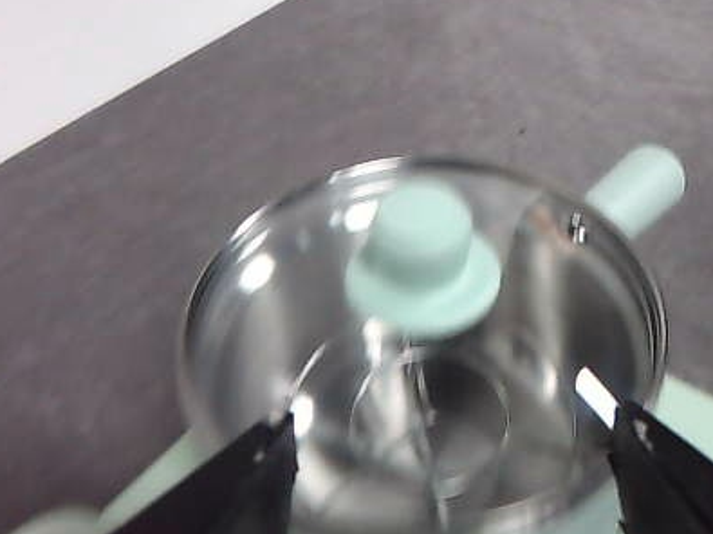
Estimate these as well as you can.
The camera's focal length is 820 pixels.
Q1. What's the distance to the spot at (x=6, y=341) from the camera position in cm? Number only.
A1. 48.4

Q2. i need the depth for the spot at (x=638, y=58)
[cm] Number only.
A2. 63.8

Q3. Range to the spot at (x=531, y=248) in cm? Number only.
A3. 30.7

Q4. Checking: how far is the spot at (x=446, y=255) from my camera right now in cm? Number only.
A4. 24.1

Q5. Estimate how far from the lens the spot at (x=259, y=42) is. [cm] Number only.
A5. 70.7

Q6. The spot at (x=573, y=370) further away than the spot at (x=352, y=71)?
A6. nope

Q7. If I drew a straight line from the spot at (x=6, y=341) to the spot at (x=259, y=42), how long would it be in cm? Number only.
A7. 34.0

